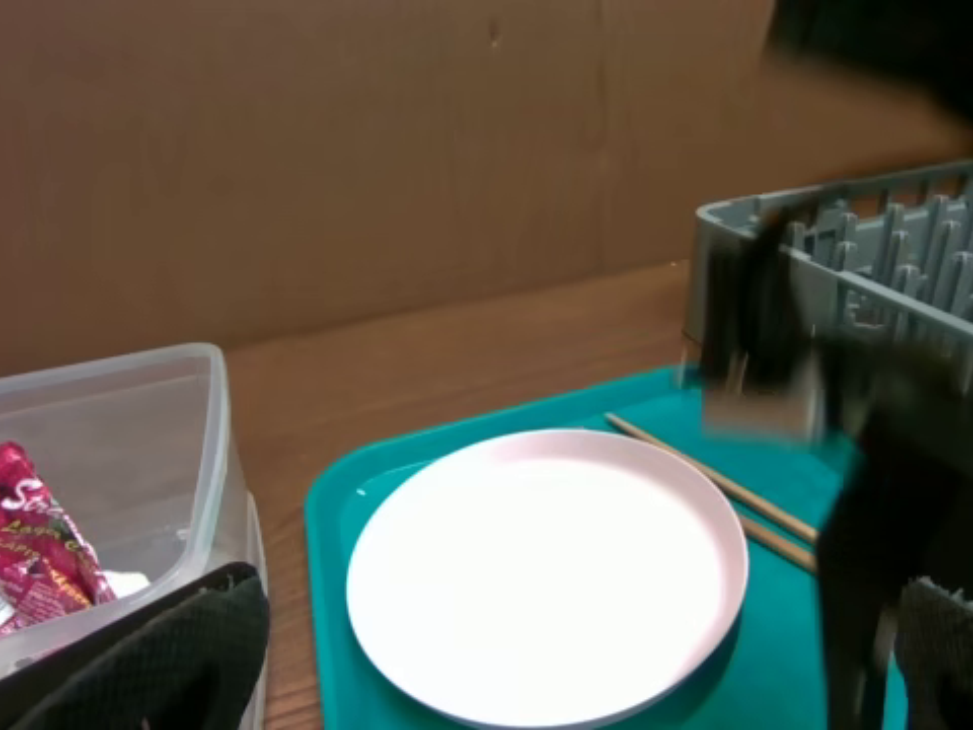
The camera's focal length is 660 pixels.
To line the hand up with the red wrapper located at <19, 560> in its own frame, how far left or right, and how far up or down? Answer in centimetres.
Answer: Shift 21.2 centimetres left and 10.0 centimetres down.
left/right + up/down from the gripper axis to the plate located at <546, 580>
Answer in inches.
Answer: Move 0.7 inches left and 6.2 inches down.
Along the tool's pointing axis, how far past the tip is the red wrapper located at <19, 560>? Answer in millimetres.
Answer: Something like 116 millimetres.
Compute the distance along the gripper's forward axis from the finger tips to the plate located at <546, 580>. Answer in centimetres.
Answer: Still 16.6 centimetres.
